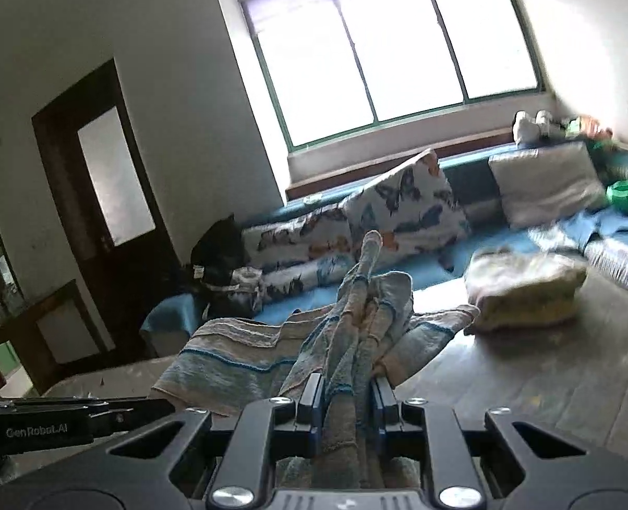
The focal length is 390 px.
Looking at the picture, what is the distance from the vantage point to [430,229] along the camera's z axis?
1829 millimetres

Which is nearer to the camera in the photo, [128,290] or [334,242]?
[334,242]

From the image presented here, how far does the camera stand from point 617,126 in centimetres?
165.9

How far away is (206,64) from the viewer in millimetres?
2030

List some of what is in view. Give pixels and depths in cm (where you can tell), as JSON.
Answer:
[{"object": "wide three-pane window", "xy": [388, 49]}, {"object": "dark wooden door", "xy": [106, 220], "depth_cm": 272.1}]

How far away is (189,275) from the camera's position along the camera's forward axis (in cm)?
181.6

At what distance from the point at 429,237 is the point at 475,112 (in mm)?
1253

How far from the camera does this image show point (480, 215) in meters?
1.87

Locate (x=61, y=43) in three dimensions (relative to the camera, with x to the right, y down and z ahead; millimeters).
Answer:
(-1823, -1550, 2034)

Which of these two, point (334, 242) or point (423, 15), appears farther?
point (423, 15)

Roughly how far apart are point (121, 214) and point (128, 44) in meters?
1.28

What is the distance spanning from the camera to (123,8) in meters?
1.95

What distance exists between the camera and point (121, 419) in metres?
0.17

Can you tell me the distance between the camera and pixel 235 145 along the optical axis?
215.6 cm

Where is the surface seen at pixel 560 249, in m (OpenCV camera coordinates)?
(0.960, -0.040, 1.306)

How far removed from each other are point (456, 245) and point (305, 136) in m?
1.54

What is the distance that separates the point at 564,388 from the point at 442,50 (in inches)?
110.83

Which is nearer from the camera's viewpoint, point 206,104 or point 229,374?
point 229,374
